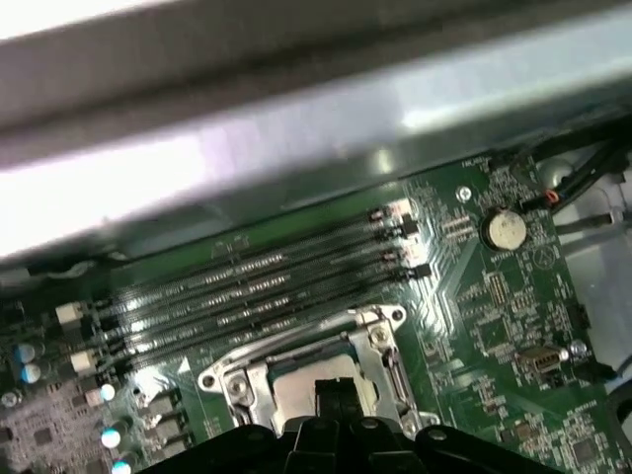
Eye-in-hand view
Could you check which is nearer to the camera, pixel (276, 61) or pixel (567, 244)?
Pixel (276, 61)
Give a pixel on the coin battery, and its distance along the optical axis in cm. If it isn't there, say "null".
(506, 230), 19.4 cm
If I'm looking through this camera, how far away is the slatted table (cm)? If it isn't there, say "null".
null
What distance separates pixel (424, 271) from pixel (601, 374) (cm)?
Approx. 10.2 cm
